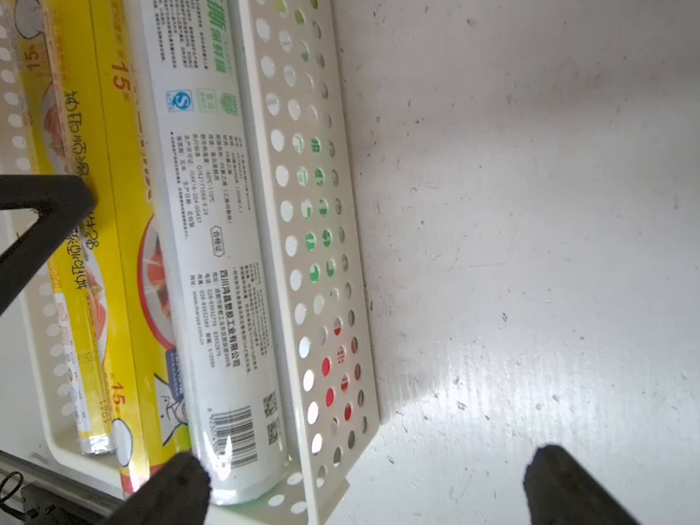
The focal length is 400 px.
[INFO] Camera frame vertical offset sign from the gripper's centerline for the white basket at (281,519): down
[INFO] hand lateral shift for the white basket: left 36 mm
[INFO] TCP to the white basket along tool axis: 55 mm
